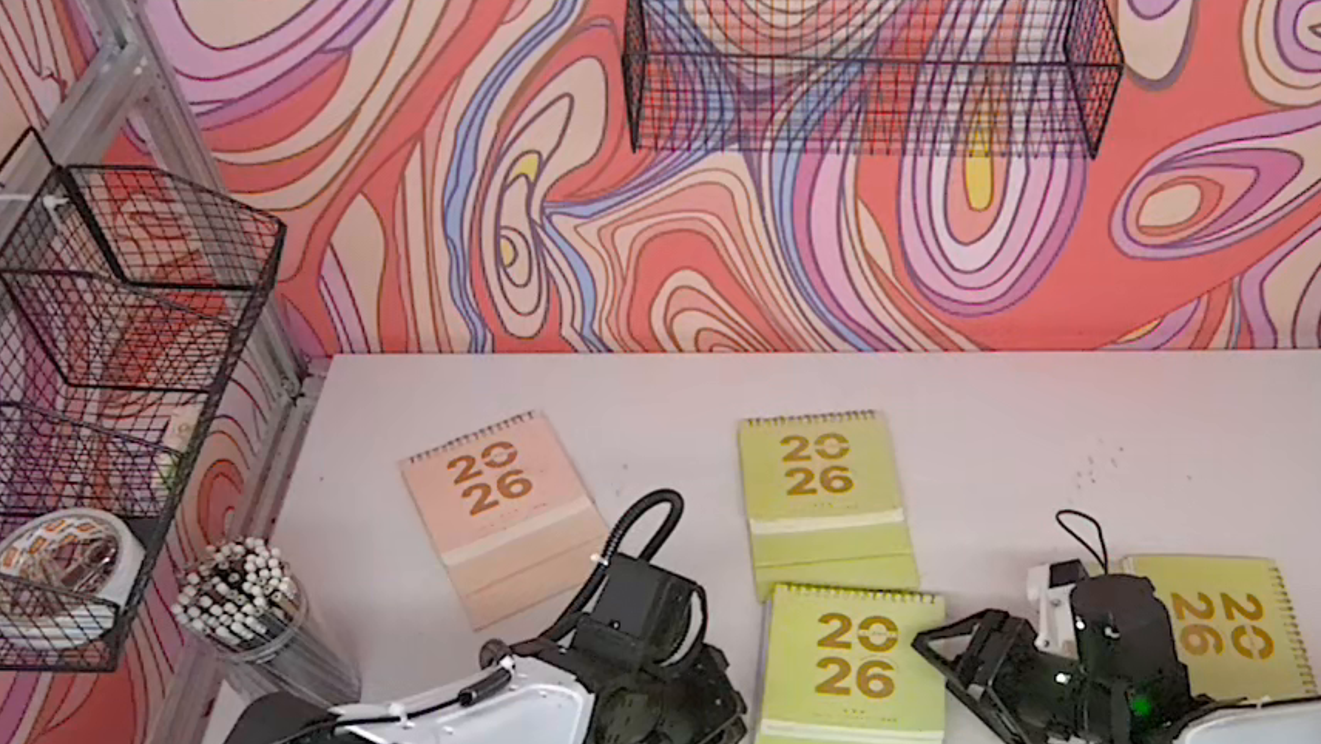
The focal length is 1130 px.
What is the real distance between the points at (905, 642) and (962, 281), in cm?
42.9
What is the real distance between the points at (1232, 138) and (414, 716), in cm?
89.5
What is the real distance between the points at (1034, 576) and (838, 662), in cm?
17.8
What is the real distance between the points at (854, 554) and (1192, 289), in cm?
47.3
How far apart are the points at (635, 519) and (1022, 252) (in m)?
0.583
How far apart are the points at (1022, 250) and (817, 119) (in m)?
0.262
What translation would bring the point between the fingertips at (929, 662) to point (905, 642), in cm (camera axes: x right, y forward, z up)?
-2.0, 1.0, 1.5
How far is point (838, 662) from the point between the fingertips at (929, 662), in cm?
7.6
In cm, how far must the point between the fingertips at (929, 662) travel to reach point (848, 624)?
7.7
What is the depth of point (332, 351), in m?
1.250
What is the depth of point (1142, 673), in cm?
76.1
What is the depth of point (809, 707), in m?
0.922
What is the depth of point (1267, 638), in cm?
99.8
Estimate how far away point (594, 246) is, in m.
1.160
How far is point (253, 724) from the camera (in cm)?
49.6
